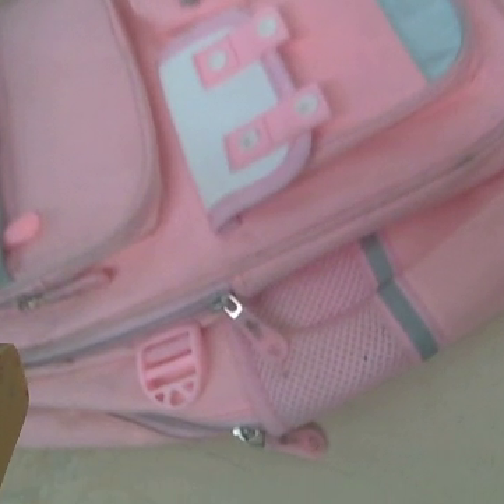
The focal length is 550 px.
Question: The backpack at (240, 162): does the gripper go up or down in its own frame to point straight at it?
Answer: Down.

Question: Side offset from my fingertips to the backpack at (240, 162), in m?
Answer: Left by 0.030 m.

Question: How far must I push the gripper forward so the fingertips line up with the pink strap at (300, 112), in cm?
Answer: Approx. 17.6 cm.

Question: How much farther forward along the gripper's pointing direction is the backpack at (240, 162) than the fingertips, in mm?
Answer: Approx. 166 mm.

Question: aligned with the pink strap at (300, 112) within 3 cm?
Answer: Yep.

